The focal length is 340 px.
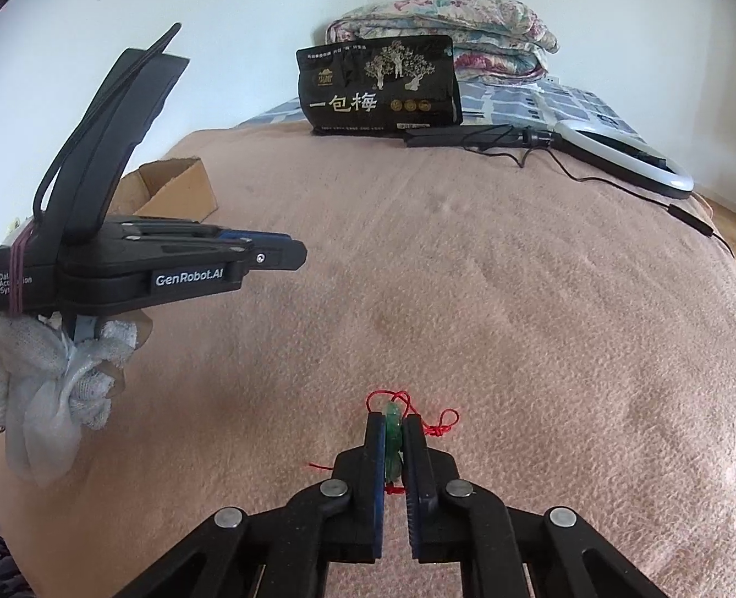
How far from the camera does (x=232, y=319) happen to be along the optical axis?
8.75 inches

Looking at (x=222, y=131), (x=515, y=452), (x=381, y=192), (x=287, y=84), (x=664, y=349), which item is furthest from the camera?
(x=287, y=84)

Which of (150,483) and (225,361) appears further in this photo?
(225,361)

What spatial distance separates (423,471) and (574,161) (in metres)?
0.467

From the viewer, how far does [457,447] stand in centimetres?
14.6

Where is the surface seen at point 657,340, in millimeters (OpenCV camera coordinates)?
(195, 23, 166)

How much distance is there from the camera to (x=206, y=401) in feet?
0.582

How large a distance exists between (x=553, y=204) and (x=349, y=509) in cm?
32.8

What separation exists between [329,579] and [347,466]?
0.077 m

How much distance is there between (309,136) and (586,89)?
1.372 m

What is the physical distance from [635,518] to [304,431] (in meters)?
0.177

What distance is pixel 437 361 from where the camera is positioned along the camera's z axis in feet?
0.593

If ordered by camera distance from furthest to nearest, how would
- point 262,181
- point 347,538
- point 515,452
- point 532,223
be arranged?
point 262,181
point 532,223
point 515,452
point 347,538

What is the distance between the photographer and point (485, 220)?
27.4 centimetres

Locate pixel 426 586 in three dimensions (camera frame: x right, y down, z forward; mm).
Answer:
(23, 118, 100)

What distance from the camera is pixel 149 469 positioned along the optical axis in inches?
5.79

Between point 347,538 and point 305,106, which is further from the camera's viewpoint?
point 305,106

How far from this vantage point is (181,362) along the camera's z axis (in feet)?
0.658

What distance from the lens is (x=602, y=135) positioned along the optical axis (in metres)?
0.468

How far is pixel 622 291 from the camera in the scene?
20.0cm

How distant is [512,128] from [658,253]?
0.265 meters

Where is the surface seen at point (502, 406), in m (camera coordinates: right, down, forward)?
(0.068, 0.054, 0.156)

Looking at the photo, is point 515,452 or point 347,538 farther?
point 515,452
